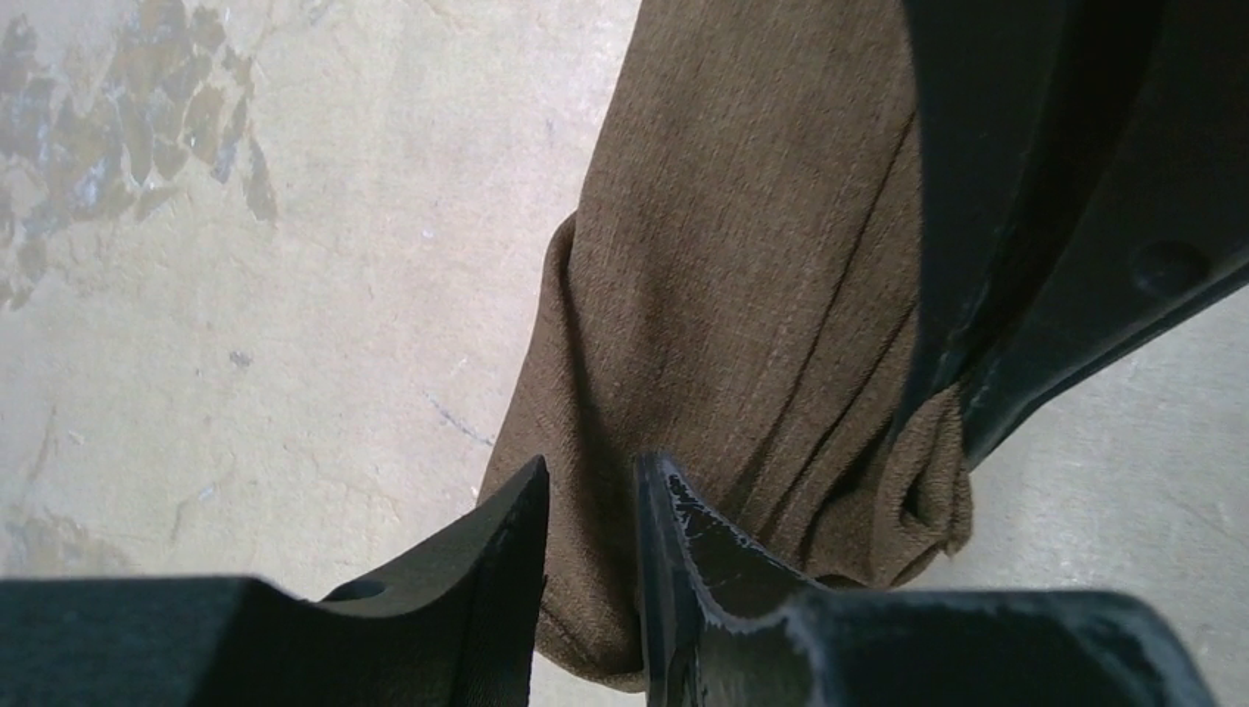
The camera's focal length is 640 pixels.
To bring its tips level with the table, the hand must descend 1.7 in.
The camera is 7.3 in above the table.
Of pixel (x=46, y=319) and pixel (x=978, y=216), pixel (x=978, y=216) is higher.
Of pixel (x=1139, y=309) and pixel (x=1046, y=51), pixel (x=1046, y=51) is higher.
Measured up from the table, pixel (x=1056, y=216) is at 3.3 in.
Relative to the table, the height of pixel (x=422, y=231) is 0.0 in.
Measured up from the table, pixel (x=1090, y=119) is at 3.8 in.
